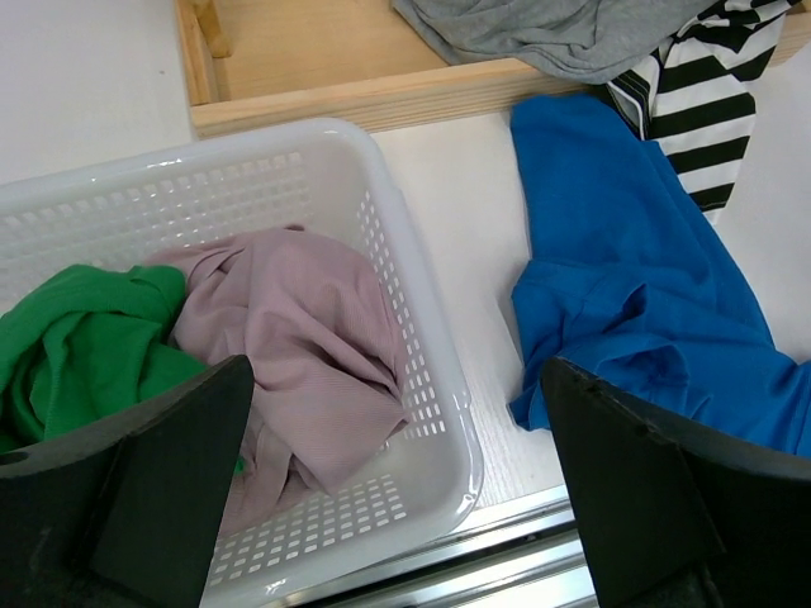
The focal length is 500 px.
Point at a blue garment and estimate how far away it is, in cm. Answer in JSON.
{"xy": [631, 291], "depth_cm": 36.6}
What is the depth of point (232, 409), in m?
0.133
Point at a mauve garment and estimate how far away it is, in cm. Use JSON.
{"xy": [288, 298], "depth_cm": 28.0}
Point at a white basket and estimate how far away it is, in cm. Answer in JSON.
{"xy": [317, 174], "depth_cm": 34.3}
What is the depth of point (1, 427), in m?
0.269
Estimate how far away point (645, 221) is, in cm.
41.2
